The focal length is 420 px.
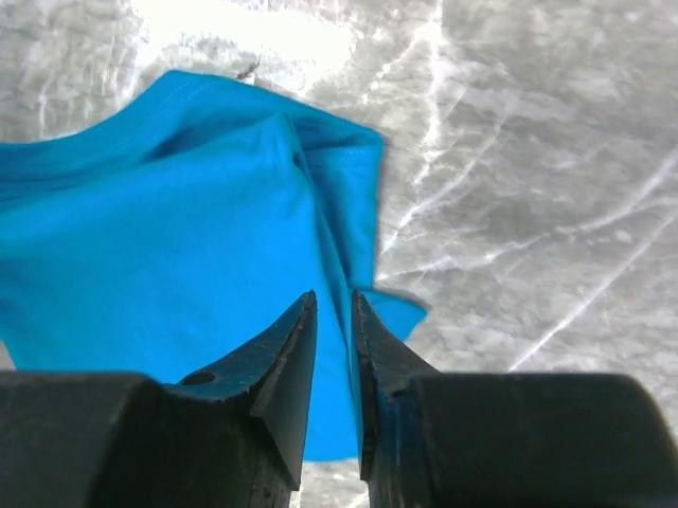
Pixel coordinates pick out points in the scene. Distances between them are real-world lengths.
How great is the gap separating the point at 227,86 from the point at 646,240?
220mm

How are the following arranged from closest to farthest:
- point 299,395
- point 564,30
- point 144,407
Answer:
point 144,407, point 299,395, point 564,30

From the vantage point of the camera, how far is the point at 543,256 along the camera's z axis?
21.6 cm

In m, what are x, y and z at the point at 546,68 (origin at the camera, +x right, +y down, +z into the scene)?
(0.088, -0.082, 0.183)

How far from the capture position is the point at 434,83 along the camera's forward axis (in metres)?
0.191

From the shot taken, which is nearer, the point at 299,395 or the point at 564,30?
the point at 299,395

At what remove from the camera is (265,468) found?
65 mm

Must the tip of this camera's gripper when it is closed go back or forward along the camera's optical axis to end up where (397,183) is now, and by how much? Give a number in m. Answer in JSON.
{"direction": "forward", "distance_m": 0.061}

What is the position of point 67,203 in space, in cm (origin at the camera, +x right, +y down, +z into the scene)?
(-14.5, -2.5, 21.2)

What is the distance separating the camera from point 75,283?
246 mm

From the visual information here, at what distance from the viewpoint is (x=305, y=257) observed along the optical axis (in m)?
0.218

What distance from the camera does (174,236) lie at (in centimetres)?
22.3

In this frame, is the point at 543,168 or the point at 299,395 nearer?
the point at 299,395

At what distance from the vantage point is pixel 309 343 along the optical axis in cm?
11.7

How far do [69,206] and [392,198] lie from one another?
0.547 ft

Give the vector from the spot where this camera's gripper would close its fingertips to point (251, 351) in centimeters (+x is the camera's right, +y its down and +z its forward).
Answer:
(-1.6, 0.4, -5.8)

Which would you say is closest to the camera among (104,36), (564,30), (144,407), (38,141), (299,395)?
(144,407)

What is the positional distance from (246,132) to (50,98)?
4.37 inches

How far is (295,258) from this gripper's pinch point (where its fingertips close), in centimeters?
7.6

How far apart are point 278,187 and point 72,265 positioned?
0.447 ft

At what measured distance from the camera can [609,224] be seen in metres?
0.207

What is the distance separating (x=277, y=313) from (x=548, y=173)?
0.526ft

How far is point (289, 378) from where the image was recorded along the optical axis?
0.083 m

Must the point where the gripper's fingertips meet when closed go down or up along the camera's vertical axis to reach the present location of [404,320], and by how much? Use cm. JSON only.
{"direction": "down", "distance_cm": 2.0}

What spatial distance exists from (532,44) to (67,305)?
11.41 inches

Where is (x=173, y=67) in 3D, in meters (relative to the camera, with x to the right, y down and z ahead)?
(-0.085, -0.090, 0.200)

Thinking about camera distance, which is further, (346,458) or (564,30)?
(346,458)
